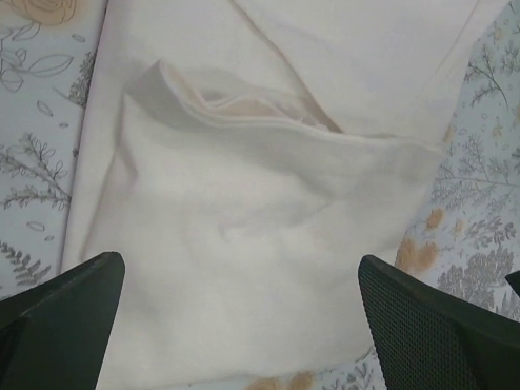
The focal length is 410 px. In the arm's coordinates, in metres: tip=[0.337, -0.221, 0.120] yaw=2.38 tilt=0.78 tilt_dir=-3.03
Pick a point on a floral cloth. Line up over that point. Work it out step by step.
Floral cloth: at (7, 25)
Spot straight below the gripper: (141, 197)
Error right in the image ≈ -0.055 m
Error up in the image ≈ 0.086 m
Image right, in the arm's axes = (cos(yaw), sin(yaw)) = (cos(2.38), sin(2.38)) = (-0.724, 0.690)
Image up, in the arm's axes = (-sin(yaw), cos(yaw)) = (-0.690, -0.724)
Move = error right × image right + error up × image up = -0.055 × (-0.724, 0.690) + 0.086 × (-0.690, -0.724) = (-0.020, -0.100) m
Goal = tip + move = (0.337, -0.221) + (-0.020, -0.100) = (0.317, -0.321) m
Distance to move = √((-0.020)² + (-0.100)²) = 0.102 m
Lined up to begin with (within 0.02 m)? 0.102 ≥ 0.02, so no
